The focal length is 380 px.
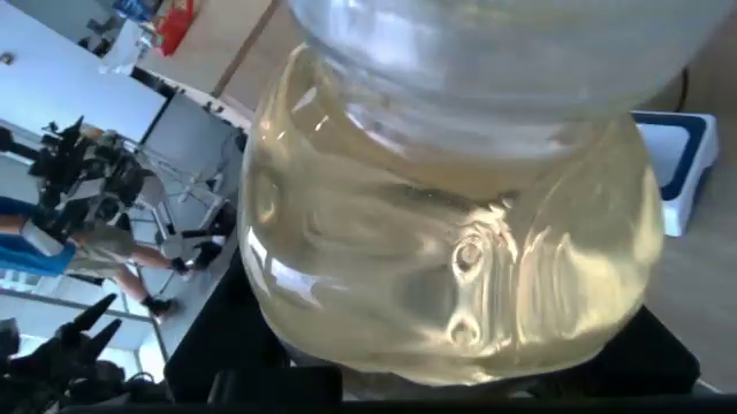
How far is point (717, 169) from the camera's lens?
1.313 ft

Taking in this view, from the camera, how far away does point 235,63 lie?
79.7 centimetres

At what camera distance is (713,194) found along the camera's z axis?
0.39 metres

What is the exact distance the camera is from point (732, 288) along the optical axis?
35.4 centimetres

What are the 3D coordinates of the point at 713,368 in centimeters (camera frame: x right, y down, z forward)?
(31.3, 14.8, 33.7)

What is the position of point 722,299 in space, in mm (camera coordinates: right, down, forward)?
(339, 90, 355)

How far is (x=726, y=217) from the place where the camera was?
1.242 feet

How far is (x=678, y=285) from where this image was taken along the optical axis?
0.38 metres

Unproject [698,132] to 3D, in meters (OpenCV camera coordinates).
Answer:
(0.326, -0.072, 0.366)

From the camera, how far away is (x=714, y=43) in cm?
45.7

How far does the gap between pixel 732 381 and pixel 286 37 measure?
0.88 metres

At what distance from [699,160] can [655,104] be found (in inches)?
5.32

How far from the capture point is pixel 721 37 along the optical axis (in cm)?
45.7

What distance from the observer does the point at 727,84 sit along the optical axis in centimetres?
43.3
